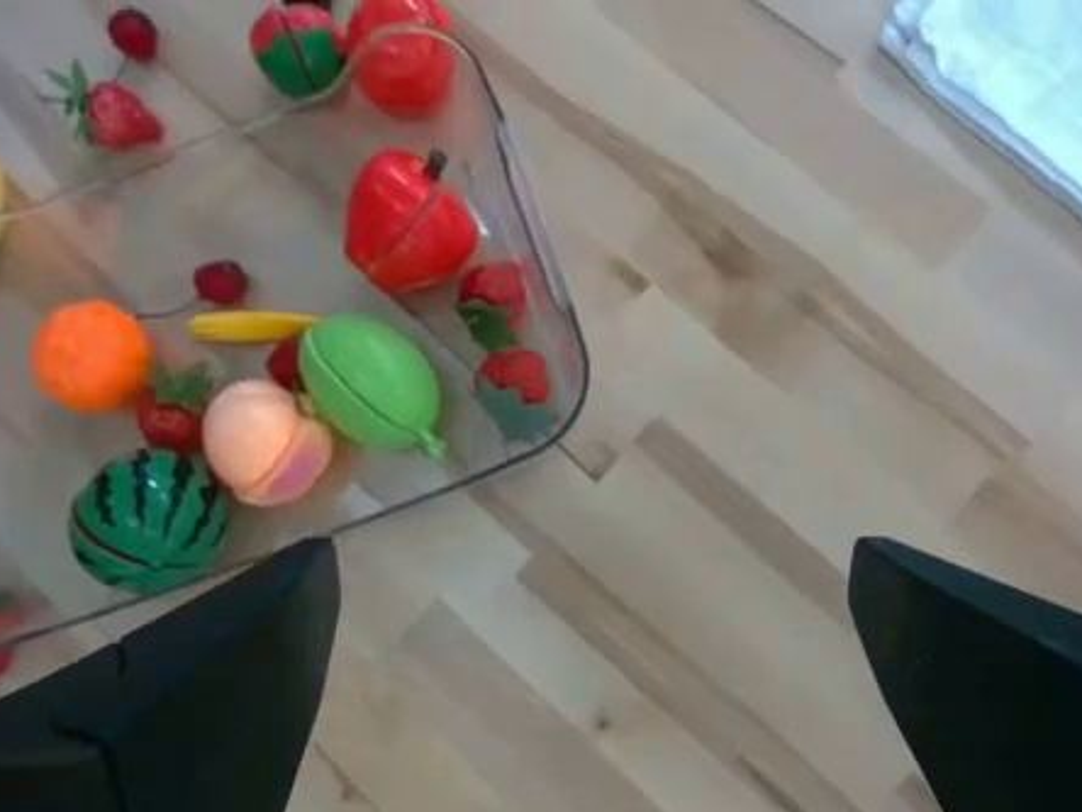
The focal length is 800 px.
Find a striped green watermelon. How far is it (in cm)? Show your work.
Position in the image: (147, 518)
Opposite edges: (73, 501), (222, 538)
Size in pixels = sqrt((222 - 73)**2 + (538 - 501)**2) = 154 px
Real size ~ 6.3 cm
Distance = focal length * real size / size in pixels = 800 * 6.3 / 154 = 32.7 cm
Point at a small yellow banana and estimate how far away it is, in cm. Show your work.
Position in the image: (254, 327)
Opposite edges: (188, 327), (308, 327)
Size in pixels = 308 - 188 = 120 px
Real size ~ 5.2 cm
Distance = focal length * real size / size in pixels = 800 * 5.2 / 120 = 34.7 cm
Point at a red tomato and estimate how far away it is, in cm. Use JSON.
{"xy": [398, 57], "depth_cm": 35.9}
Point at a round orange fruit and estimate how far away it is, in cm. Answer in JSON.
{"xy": [93, 354], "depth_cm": 35.4}
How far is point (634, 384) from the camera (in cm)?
37.1
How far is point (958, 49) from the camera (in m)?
0.364
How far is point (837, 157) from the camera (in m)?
0.376
